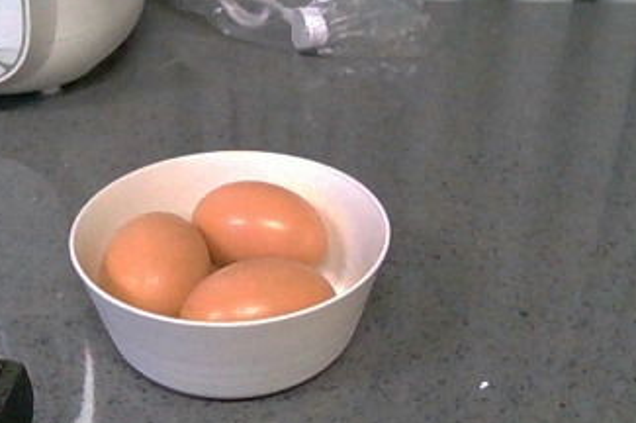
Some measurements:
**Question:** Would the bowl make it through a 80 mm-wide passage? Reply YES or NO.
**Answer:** NO.

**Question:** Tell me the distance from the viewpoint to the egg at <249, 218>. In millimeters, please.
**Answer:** About 313 mm.

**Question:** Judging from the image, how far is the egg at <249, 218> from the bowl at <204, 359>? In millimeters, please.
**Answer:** About 73 mm.

